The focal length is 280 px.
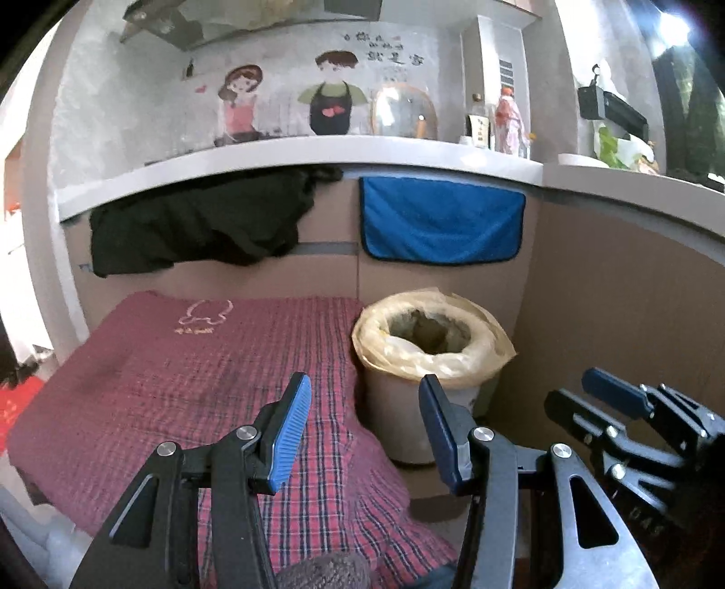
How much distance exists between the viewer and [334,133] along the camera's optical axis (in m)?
0.924

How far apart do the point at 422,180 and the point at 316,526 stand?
554 millimetres

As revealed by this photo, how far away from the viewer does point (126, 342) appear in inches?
15.55

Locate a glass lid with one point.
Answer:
[403, 111]

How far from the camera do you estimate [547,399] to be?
0.125m

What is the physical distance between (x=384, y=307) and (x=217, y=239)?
36.0cm

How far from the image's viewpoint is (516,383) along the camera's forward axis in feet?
2.080

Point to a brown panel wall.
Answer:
(611, 295)

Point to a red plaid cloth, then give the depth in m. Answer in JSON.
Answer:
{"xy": [181, 371], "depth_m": 0.346}

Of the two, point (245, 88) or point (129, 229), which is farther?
point (245, 88)

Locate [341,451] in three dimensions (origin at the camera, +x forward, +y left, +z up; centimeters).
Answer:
(26.2, 2.3, -15.1)

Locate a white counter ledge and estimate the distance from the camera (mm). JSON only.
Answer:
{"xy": [316, 151], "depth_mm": 448}

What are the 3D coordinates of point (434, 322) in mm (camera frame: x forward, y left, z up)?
(573, -150, -34)

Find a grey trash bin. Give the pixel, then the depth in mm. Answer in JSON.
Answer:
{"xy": [408, 407], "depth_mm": 427}

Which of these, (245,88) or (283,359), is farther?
(245,88)

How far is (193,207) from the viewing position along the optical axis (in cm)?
47.2

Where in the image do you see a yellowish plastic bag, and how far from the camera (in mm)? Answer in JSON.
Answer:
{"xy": [453, 362], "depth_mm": 381}

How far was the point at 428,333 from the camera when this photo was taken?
58.9 centimetres

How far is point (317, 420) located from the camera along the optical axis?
29.1cm

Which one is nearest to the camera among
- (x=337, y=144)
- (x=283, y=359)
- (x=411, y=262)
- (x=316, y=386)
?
(x=316, y=386)

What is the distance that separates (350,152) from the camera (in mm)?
452

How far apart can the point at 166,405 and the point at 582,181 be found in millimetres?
748

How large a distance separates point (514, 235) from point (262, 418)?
24.27 inches
